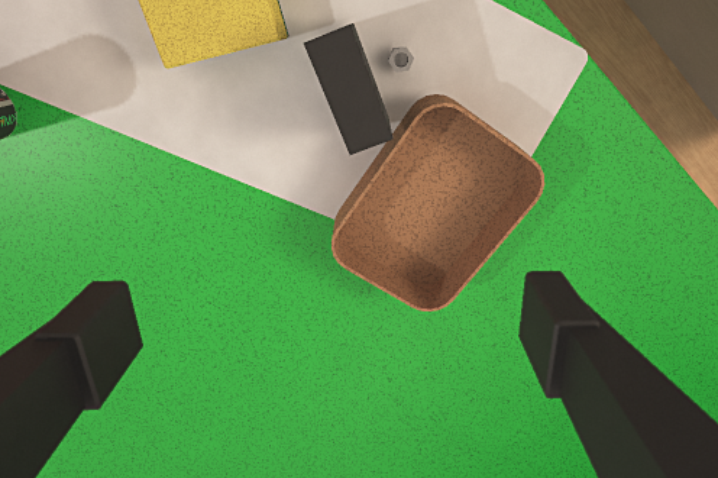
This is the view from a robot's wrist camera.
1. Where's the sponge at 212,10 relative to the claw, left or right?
Left.
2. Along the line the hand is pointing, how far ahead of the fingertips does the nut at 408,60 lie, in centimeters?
34.3 centimeters.
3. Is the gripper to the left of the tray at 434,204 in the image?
Yes.
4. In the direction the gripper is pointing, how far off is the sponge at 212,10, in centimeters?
31.1 centimeters.
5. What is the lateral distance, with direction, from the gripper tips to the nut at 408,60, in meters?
Right 0.039 meters.
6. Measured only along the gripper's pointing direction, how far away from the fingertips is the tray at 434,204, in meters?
0.350 meters.
